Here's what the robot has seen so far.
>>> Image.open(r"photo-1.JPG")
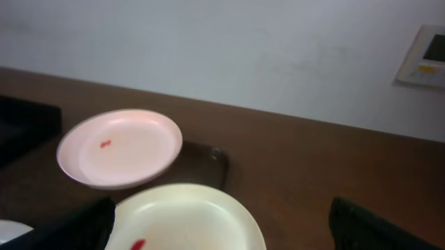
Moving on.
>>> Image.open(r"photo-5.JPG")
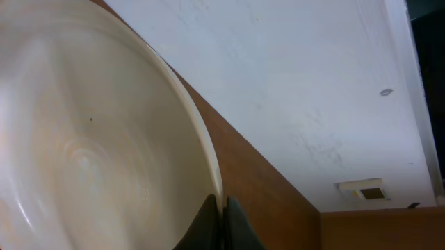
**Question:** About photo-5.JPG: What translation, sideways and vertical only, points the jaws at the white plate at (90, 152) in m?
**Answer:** Move 0.066 m to the left and 0.010 m up to align with the white plate at (90, 152).

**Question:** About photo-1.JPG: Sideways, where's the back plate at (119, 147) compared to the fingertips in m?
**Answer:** About 0.176 m to the left.

